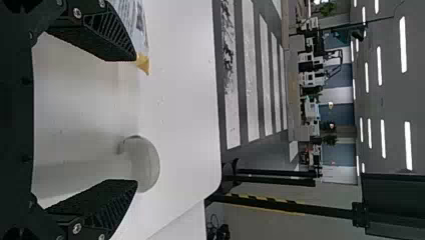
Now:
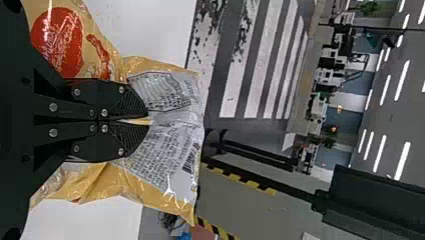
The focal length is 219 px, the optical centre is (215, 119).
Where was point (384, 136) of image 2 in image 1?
[381, 121]
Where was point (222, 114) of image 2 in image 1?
[229, 146]
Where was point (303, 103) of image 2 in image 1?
[296, 110]
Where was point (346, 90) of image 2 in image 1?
[331, 86]
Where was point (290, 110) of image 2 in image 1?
[286, 120]
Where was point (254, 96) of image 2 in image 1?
[252, 118]
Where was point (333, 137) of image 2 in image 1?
[333, 133]
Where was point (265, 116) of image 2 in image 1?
[266, 133]
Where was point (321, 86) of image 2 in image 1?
[307, 89]
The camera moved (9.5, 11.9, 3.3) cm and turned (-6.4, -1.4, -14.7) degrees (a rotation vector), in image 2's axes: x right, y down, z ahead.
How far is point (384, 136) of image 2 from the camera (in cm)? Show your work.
Same point in image 1: (381, 121)
Lens distortion: small
Without the rotation = (381, 121) rotated by (6.4, 1.4, 14.7) degrees = (386, 140)
Disparity in y = 140 - 136 = 4 px, too small to triangulate
Estimated depth ≈ 692.7 cm
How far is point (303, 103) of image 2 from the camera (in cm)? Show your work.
Same point in image 1: (296, 110)
Lens distortion: small
Without the rotation = (296, 110) rotated by (6.4, 1.4, 14.7) degrees = (305, 107)
Disparity in y = 107 - 103 = 4 px, too small to triangulate
Estimated depth ≈ 681.9 cm
